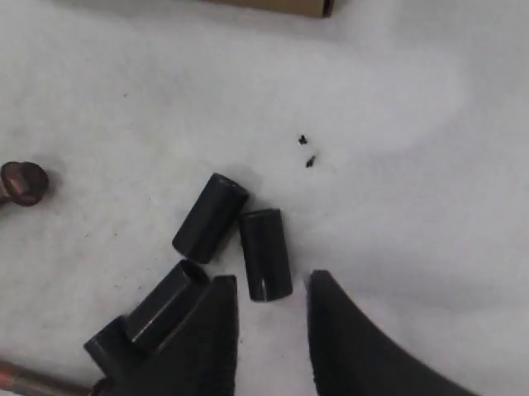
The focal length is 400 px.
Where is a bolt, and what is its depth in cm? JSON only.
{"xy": [25, 181], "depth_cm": 16.3}
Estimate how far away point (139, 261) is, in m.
0.17
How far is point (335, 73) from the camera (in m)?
0.16
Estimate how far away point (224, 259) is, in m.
0.17
